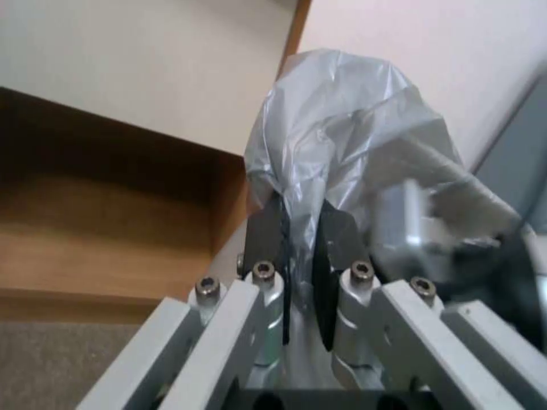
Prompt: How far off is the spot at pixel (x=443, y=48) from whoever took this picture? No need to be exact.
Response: Approx. 26 inches

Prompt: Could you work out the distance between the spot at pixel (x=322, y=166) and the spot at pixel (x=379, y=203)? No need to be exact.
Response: Approx. 2 inches

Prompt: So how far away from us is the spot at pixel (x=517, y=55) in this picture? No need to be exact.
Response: Approx. 28 inches

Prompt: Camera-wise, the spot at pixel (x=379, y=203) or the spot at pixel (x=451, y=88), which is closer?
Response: The spot at pixel (x=379, y=203)

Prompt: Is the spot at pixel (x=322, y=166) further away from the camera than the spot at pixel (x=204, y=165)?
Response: No

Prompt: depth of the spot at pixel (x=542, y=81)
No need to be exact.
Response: Approx. 30 inches

